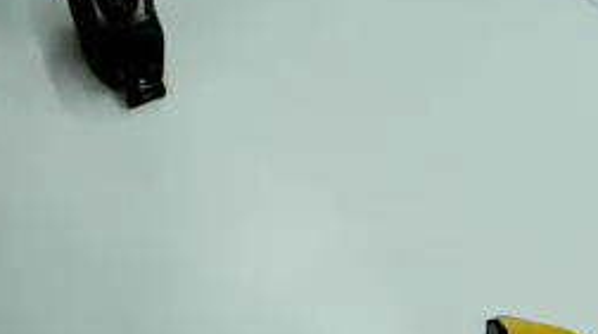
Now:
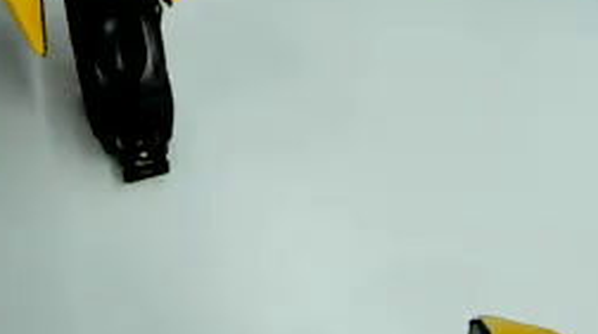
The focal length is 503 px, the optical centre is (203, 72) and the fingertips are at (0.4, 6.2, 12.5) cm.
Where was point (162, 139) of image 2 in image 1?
[156, 68]
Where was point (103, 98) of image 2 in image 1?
[101, 37]
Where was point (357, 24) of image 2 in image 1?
out of view
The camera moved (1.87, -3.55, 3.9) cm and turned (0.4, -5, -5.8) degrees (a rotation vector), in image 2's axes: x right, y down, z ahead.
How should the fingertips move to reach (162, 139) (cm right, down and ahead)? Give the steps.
Match in image 1: (156, 68)
Lens distortion: small
With the camera's turn undone = (156, 68) rotated by (-0.4, 5, 5.8) degrees = (200, 69)
Parallax in y = 69 − 139 = -70 px
Pixels from centre = 69 − 72 = -3 px
Depth = (focal length × move down − pixels from centre × move ahead) / parallax = (503 × (-3.55) − (-3) × 3.9) / (-70) = (-1785.65 − (-11.7)) / (-70) = -1773.95 / (-70) = 25.3 cm
Right of the camera = (x − centre x) × depth / focal length = (162 − 203) × 25.3 / 503 = -2.1 cm
Down from the camera = (y − centre y) × depth / focal length = (139 − 72) × 25.3 / 503 = 3.4 cm
Offset = (right, down, depth) − fingertips = (-2.1, 3.4, 25.3) − (0.4, 6.2, 12.5) = (-2.5, -2.8, 12.8) cm
Is that point where the fingertips would close? no
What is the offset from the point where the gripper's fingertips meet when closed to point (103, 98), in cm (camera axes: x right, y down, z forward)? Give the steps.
Match in image 1: (101, 37)
Lens distortion: small
With the camera's turn undone = (101, 37) rotated by (-0.4, 5, 5.8) degrees = (150, 33)
Parallax in y = 33 − 98 = -65 px
Pixels from centre = 33 − 72 = -39 px
Depth = (focal length × move down − pixels from centre × move ahead) / parallax = (503 × (-3.55) − (-39) × 3.9) / (-65) = (-1785.65 − (-152.1)) / (-65) = -1633.55 / (-65) = 25.1 cm
Right of the camera = (x − centre x) × depth / focal length = (103 − 203) × 25.1 / 503 = -5.0 cm
Down from the camera = (y − centre y) × depth / focal length = (98 − 72) × 25.1 / 503 = 1.3 cm
Offset = (right, down, depth) − fingertips = (-5.0, 1.3, 25.1) − (0.4, 6.2, 12.5) = (-5.4, -4.9, 12.6) cm
Is that point where the fingertips would close? no
